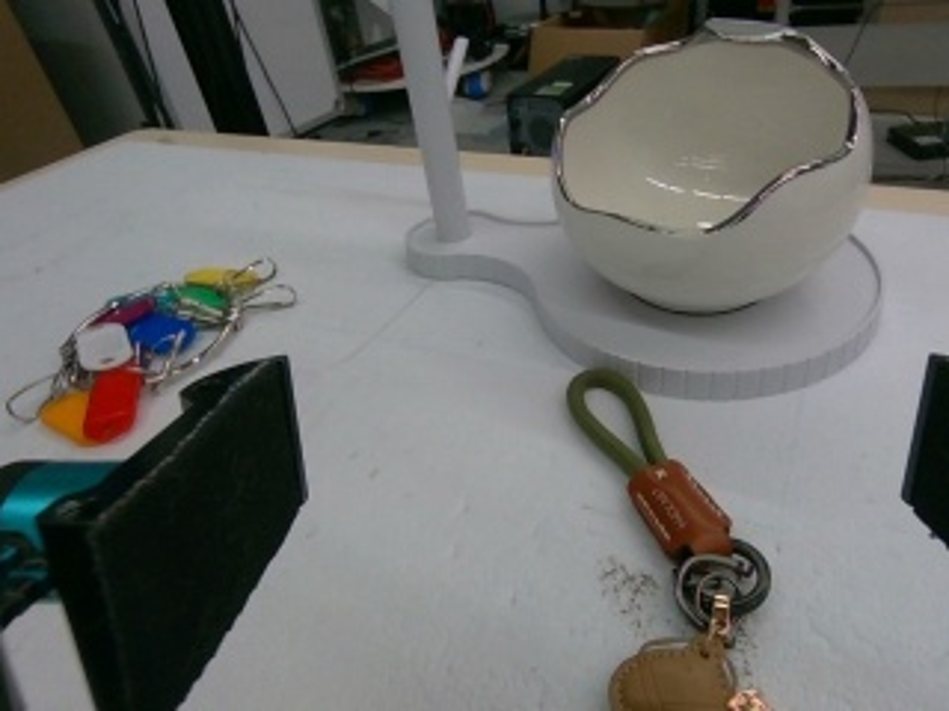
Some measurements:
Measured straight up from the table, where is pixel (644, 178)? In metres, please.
around 0.051m
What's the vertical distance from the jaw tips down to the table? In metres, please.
around 0.112m
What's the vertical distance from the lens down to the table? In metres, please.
around 0.187m
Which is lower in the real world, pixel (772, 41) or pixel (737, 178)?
pixel (737, 178)
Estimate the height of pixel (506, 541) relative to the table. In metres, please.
around 0.000m
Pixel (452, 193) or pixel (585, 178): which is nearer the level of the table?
pixel (452, 193)
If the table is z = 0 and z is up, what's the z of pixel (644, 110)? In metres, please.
around 0.082m
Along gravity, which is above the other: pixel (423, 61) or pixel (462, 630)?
pixel (423, 61)
